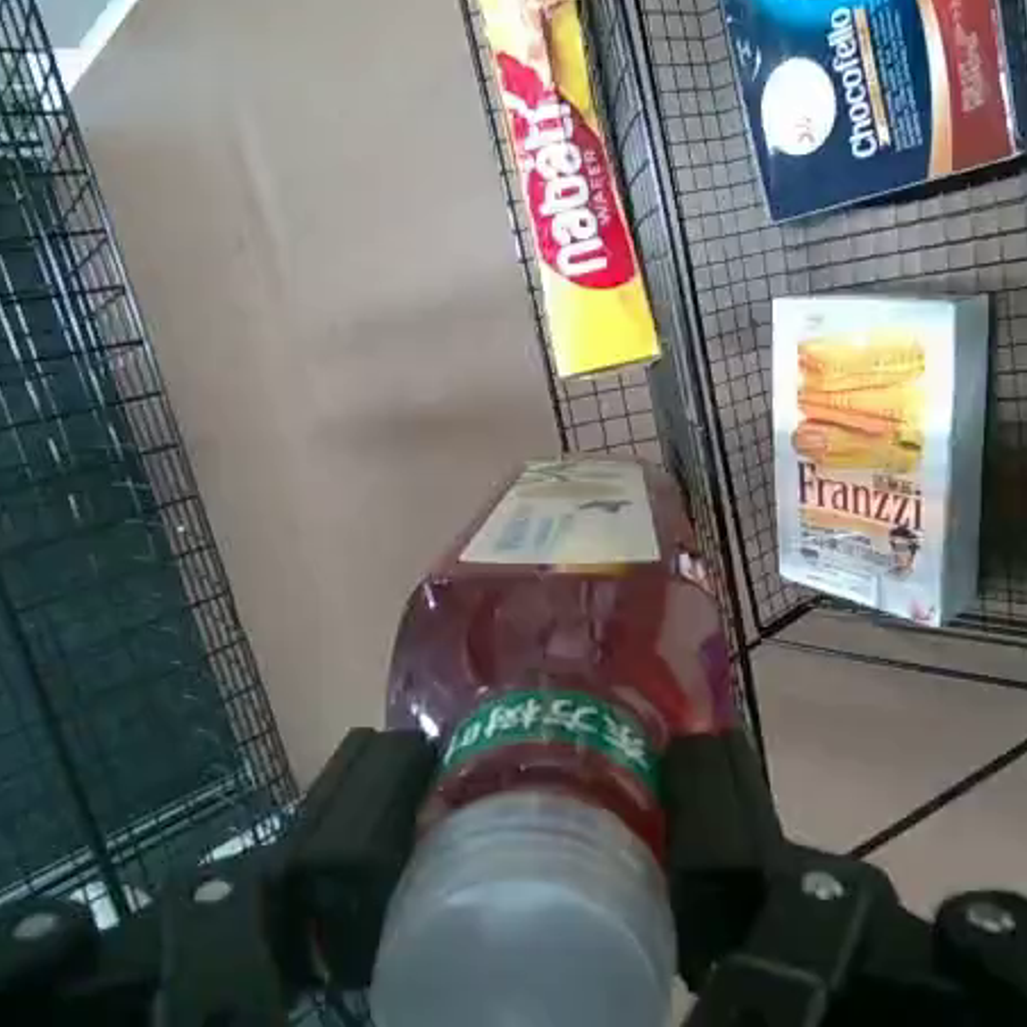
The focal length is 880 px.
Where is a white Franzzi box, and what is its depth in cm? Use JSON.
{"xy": [878, 455], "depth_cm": 42.4}
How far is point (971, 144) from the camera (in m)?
0.343
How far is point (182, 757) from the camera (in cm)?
150.6
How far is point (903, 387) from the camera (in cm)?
40.5
